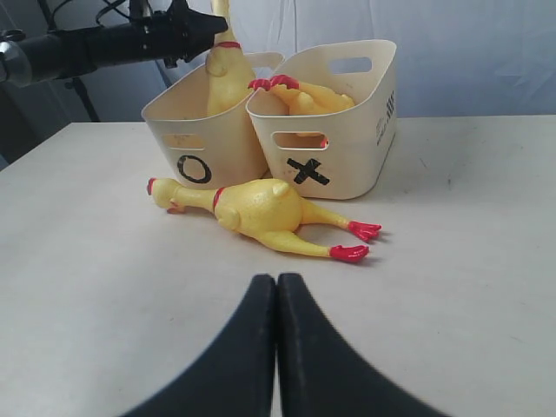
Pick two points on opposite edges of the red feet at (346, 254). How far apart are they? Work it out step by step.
Real size ~ 4.4 cm
Edges: (330, 255), (367, 253)
Size in the image = sqrt((367 - 330)**2 + (255 - 253)**2) = 37 px
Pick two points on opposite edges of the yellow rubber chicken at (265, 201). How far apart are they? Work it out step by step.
Real size ~ 8.1 cm
Edges: (253, 237), (273, 179)
Size in the image = sqrt((273 - 253)**2 + (237 - 179)**2) = 61 px
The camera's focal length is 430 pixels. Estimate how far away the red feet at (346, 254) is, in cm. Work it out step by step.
Distance from the camera = focal length * real size / size in the image = 430 * 4.4 / 37 = 51.1 cm
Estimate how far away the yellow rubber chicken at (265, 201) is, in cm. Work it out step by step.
Distance from the camera = focal length * real size / size in the image = 430 * 8.1 / 61 = 57.1 cm
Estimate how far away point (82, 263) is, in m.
0.638
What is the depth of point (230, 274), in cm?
54.4
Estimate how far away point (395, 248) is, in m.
0.511
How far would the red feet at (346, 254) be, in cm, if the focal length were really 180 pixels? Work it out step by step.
Distance from the camera = focal length * real size / size in the image = 180 * 4.4 / 37 = 21.4 cm
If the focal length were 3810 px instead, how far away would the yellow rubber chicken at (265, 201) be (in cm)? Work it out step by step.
Distance from the camera = focal length * real size / size in the image = 3810 * 8.1 / 61 = 505.9 cm
